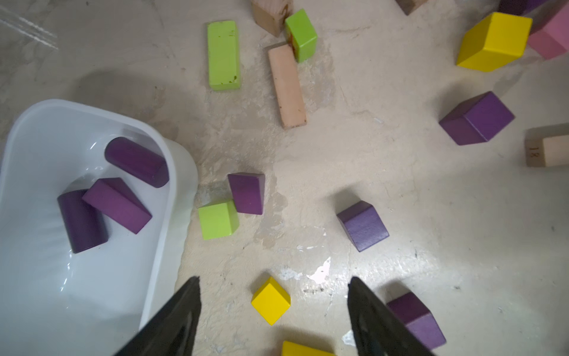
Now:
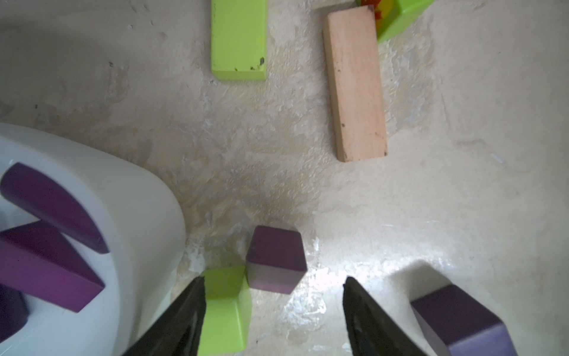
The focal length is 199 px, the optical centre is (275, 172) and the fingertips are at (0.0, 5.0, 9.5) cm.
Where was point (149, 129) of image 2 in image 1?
[176, 121]
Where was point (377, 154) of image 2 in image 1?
[301, 121]
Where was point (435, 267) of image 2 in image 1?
[349, 191]
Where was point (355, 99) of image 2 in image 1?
[285, 92]
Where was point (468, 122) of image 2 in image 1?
[357, 100]
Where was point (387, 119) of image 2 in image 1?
[309, 103]
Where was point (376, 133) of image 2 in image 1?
[299, 110]
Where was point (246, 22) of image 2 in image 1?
[226, 59]
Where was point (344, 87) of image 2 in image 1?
[279, 87]
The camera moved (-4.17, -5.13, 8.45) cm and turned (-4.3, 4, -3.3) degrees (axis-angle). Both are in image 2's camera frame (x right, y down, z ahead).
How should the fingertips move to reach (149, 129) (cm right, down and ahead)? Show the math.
Match in image 1: (176, 121)
Lens distortion: small, but non-square pixels can throw off triangulation
Estimated depth ≈ 12.8 cm
Right of the camera ≈ -8.1 cm
Down from the camera ≈ -2.6 cm
Offset = (right, down, depth) - fingertips = (-8.1, -2.6, 12.8) - (0.0, 5.0, 9.5) = (-8.1, -7.6, 3.3) cm
Is that point where the fingertips would close? no
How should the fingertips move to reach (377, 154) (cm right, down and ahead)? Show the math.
Match in image 1: (301, 121)
Lens distortion: small
Corrected for the turn = (301, 121) rotated by (4.3, -4, 3.3) degrees = (291, 106)
Parallax in x = 291 - 377 = -86 px
Pixels from centre = 291 - 275 = 16 px
Depth = (focal length × move right - pixels from centre × move ahead) / parallax = (199 × (-4.17) - 16 × 8.45) / (-86) = (-829.83 - 135.2) / (-86) = -965.03 / (-86) = 11.2 cm
Right of the camera = (x - centre x) × depth / focal length = (377 - 275) × 11.2 / 199 = 5.7 cm
Down from the camera = (y - centre y) × depth / focal length = (154 - 172) × 11.2 / 199 = -1.0 cm
Offset = (right, down, depth) - fingertips = (5.7, -1.0, 11.2) - (0.0, 5.0, 9.5) = (5.7, -6.0, 1.7) cm
Is that point where the fingertips would close? no
